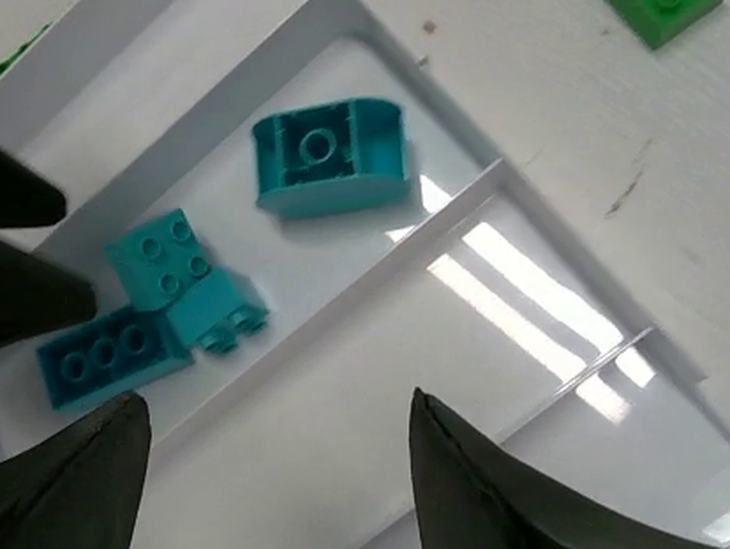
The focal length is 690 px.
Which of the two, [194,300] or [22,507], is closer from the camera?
[22,507]

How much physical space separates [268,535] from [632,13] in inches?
10.33

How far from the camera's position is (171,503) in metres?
0.301

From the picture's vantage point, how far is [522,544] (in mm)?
76

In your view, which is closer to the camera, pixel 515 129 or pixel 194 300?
pixel 194 300

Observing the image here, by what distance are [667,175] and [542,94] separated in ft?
0.199

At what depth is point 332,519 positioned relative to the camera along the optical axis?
28.5 centimetres

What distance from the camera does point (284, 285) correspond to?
0.309m

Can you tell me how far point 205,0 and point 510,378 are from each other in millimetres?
234

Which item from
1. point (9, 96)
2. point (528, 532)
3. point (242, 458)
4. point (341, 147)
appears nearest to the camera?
point (528, 532)

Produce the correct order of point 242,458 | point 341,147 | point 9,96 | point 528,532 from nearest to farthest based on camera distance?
point 528,532
point 341,147
point 242,458
point 9,96

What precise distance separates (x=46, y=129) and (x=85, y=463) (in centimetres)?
29.9

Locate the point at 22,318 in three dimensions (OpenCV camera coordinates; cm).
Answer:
(-10.8, 1.4, 20.9)

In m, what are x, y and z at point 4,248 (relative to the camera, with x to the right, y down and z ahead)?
(-0.106, -0.008, 0.195)

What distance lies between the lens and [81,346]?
30.4 centimetres

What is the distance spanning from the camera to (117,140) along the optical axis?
13.52 inches

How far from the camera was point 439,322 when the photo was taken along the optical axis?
29.1 centimetres

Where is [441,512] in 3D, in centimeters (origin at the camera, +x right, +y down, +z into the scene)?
(1.3, 4.1, 11.8)

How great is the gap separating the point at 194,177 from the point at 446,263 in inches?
4.97

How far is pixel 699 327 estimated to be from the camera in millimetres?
273

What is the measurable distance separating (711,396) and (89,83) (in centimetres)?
31.6

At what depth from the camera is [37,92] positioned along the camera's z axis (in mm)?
334

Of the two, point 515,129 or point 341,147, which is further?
point 515,129
